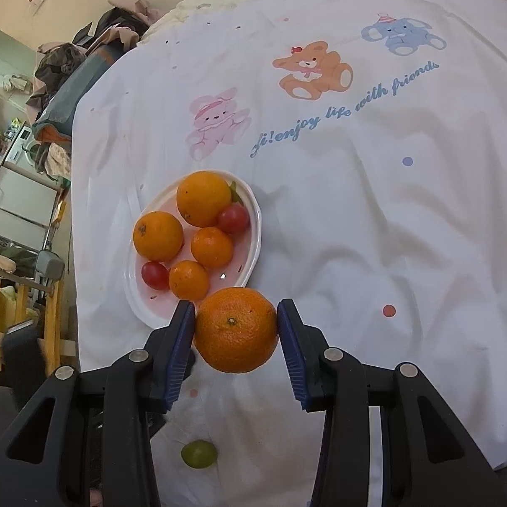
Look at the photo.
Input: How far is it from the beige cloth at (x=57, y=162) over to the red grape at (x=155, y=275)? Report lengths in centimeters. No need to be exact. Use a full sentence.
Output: Going straight from the beige cloth at (x=57, y=162) to the red grape at (x=155, y=275) covers 79 centimetres.
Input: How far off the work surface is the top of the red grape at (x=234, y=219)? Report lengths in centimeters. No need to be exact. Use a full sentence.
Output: The top of the red grape at (x=234, y=219) is 2 centimetres above the work surface.
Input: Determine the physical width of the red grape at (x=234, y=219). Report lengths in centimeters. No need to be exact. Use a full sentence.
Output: The red grape at (x=234, y=219) is approximately 3 centimetres in width.
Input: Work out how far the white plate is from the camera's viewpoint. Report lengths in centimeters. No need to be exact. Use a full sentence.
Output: The distance from the camera to the white plate comes out to 28 centimetres.
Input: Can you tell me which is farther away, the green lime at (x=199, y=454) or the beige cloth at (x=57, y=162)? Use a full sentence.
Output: Out of the green lime at (x=199, y=454) and the beige cloth at (x=57, y=162), the one further from the camera is the beige cloth.
